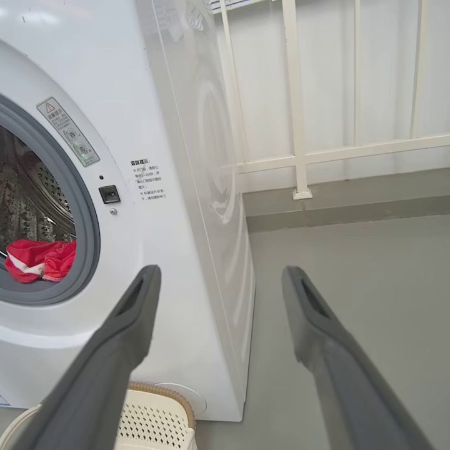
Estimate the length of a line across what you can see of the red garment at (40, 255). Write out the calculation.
Actual size ≈ 6.7 cm
Endpoints: (39, 278), (41, 242)
Size in the image = sqrt((41 - 39)^2 + (278 - 242)^2) = 36 px
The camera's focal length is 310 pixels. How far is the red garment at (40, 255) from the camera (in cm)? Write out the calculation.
Depth = focal length * actual size / size in the image = 310 * 6.7 / 36 = 57.7 cm
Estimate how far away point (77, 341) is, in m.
0.50
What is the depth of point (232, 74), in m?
1.04
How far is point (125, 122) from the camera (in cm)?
31.1
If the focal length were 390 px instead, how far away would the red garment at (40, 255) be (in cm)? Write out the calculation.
Depth = focal length * actual size / size in the image = 390 * 6.7 / 36 = 72.6 cm
